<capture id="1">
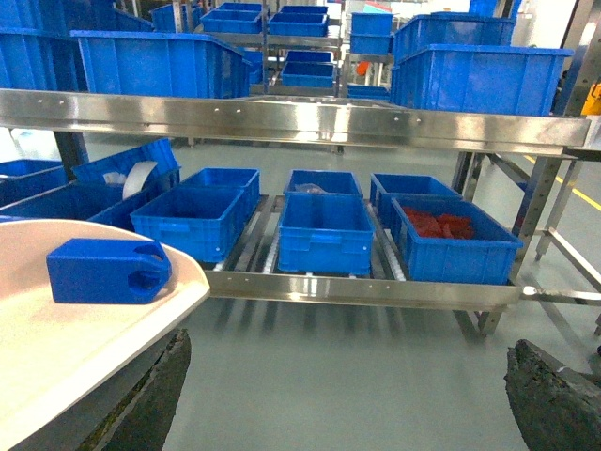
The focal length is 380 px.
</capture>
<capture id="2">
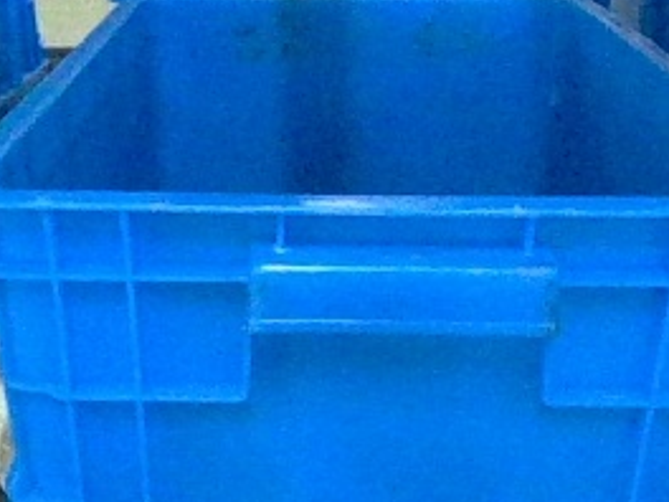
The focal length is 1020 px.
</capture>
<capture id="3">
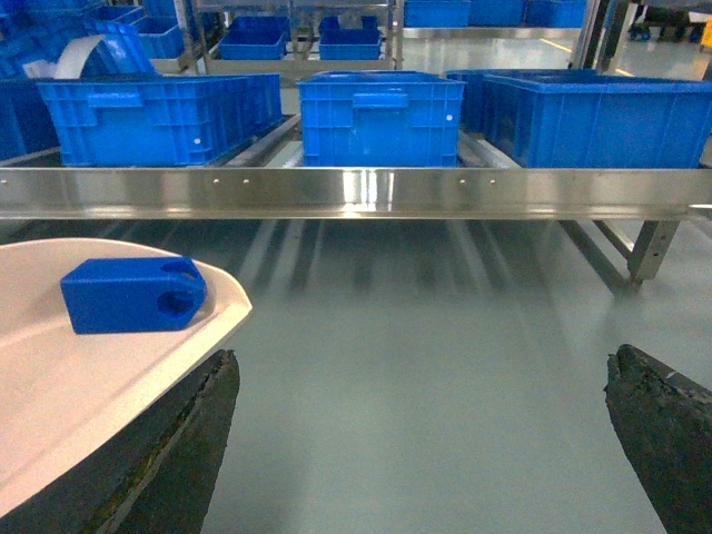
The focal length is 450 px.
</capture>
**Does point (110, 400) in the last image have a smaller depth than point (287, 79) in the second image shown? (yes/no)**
Yes

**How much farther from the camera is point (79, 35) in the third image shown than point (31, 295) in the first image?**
1.01 m

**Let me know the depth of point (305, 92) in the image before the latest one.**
0.75 m

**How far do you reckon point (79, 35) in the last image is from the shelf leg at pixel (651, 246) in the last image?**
1.70 m

